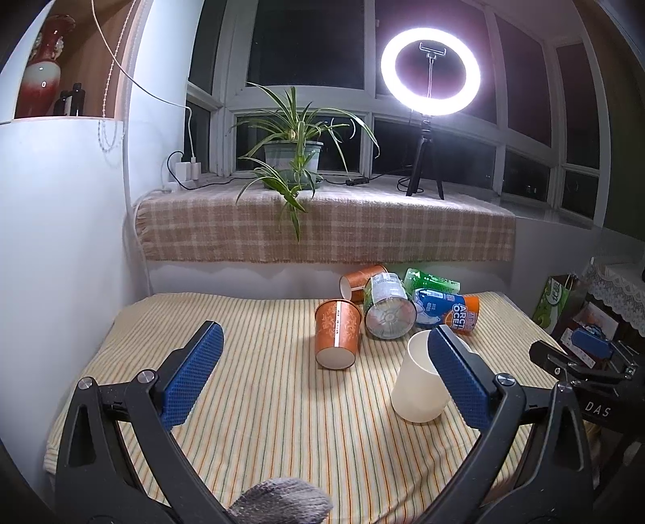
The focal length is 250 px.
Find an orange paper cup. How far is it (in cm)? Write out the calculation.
Pixel: (339, 317)
Edge pixels: (315, 334), (358, 334)
Apparent size = 358 - 315 = 43 px
Actual size ~ 5.7 cm
Depth = focal length * actual size / apparent size = 250 * 5.7 / 43 = 33.1 cm
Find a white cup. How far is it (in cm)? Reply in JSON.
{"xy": [419, 394], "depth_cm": 20.5}
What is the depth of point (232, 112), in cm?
100.2
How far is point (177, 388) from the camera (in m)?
0.060
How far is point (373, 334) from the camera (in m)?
0.364
